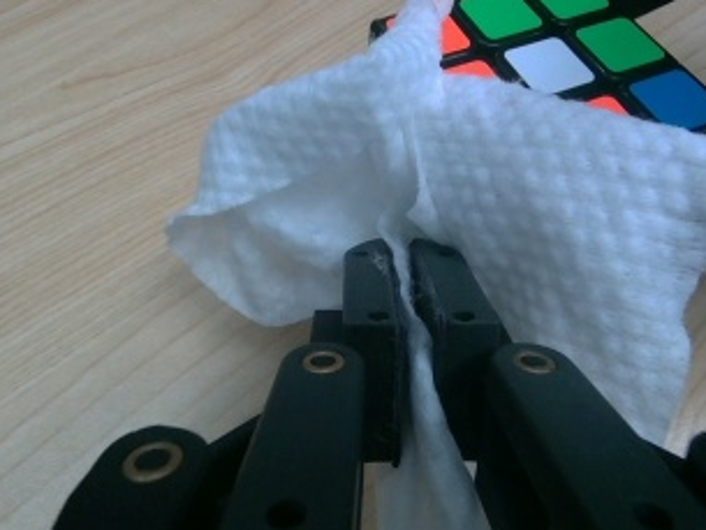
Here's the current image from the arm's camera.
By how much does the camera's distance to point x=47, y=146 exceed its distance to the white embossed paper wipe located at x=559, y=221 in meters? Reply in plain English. In this image, point x=47, y=146 is behind the white embossed paper wipe located at x=559, y=221 by roughly 0.08 m.
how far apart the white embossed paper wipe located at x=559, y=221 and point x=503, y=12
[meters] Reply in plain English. The actual distance between the white embossed paper wipe located at x=559, y=221 and point x=503, y=12 is close to 0.04 m.
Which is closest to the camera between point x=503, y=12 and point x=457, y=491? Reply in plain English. The nearer to the camera, of point x=503, y=12 and point x=457, y=491, is point x=457, y=491.
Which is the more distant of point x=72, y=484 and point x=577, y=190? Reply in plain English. Out of point x=72, y=484 and point x=577, y=190, the one further from the camera is point x=72, y=484.
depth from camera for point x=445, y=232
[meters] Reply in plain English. Point x=445, y=232 sits 0.09 m from the camera.
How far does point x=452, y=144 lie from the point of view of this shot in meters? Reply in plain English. Looking through the camera, point x=452, y=144 is about 0.08 m away.
